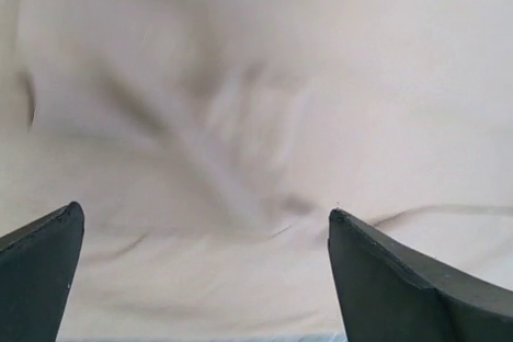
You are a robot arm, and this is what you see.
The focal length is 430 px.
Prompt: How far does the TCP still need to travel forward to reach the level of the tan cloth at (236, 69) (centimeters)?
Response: 12.1 centimeters

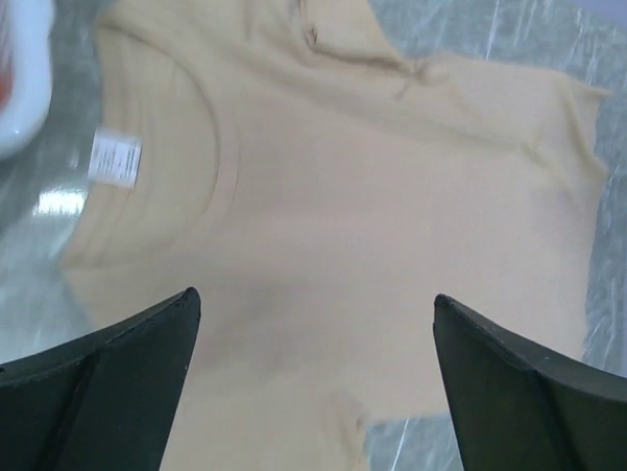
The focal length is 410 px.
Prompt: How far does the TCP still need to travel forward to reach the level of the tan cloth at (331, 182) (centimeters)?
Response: 21.4 centimeters

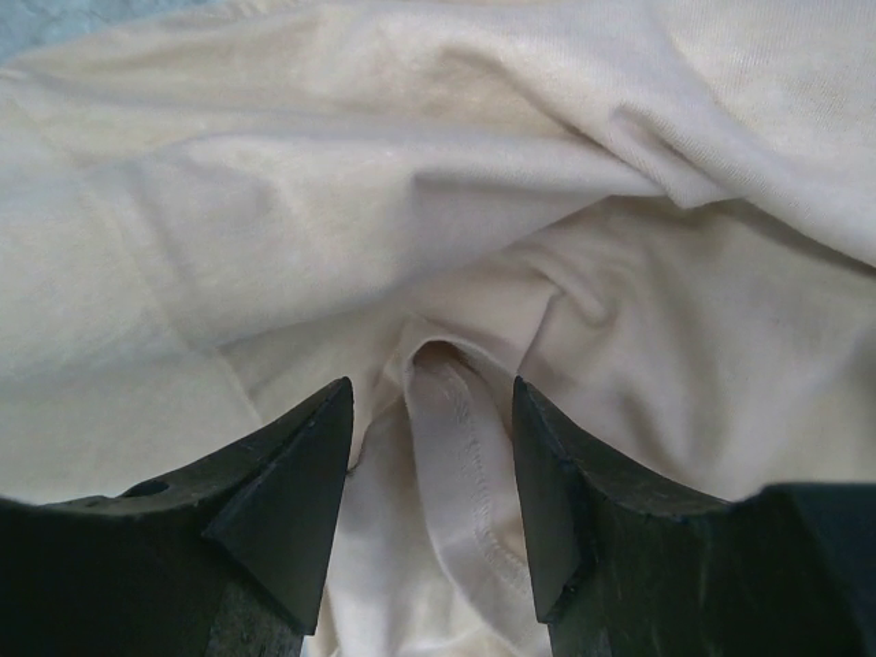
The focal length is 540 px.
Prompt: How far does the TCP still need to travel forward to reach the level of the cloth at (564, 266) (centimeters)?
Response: 3.6 centimeters

